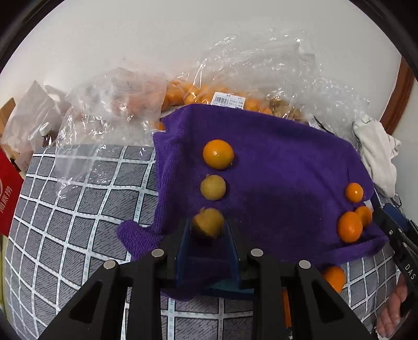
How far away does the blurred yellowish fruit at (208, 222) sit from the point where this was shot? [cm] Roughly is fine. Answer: ~12 cm.
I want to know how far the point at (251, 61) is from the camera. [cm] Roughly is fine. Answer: ~24 cm.
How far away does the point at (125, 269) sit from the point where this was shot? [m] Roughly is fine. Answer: ~0.07 m.
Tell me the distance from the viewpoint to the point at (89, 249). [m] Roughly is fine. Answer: ~0.12 m.
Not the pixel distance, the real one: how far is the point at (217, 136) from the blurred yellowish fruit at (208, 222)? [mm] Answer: ~132 mm.
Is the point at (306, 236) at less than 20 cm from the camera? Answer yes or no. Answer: Yes.
